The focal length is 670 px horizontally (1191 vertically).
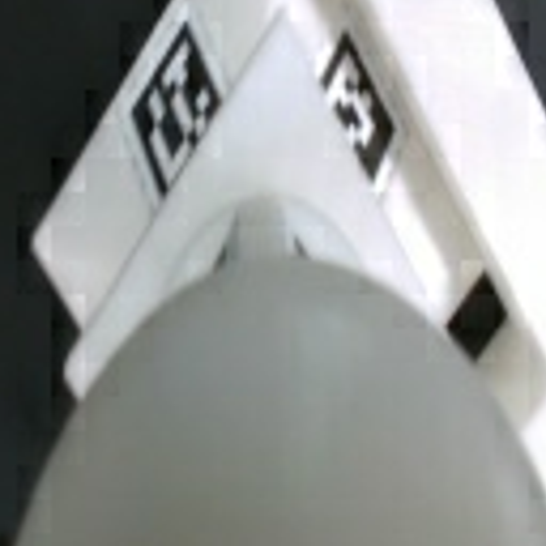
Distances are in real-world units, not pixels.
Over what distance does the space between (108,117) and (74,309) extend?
3.1 centimetres

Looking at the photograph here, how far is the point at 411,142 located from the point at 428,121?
0.018 meters

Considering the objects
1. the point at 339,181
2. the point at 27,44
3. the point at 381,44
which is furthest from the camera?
the point at 27,44

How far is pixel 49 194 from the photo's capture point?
0.599 feet

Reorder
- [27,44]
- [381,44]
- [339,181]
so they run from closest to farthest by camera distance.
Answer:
[339,181], [381,44], [27,44]

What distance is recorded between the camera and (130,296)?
125 millimetres

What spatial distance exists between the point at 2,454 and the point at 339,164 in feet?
0.399

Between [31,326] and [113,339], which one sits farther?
[31,326]

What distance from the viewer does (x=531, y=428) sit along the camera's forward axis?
0.171 metres

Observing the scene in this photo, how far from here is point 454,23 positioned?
0.153 meters

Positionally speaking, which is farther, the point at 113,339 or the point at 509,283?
the point at 509,283

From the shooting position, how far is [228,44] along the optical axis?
165mm

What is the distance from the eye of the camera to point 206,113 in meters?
0.163

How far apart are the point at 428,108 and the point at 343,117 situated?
24 mm

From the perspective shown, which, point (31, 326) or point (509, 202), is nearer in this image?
point (509, 202)

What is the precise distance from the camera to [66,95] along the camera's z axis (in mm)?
179

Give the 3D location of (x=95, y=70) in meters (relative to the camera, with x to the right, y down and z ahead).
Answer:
(-0.048, -0.031, 0.179)

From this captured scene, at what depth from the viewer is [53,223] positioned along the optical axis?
176 mm

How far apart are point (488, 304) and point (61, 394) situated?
12.0 centimetres

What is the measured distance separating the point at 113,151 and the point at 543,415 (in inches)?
4.48

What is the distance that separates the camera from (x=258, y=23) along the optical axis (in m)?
0.164

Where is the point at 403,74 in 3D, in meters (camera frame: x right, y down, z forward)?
(0.029, -0.025, 0.155)

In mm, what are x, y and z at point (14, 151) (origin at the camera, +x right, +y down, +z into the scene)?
(-71, -19, 180)
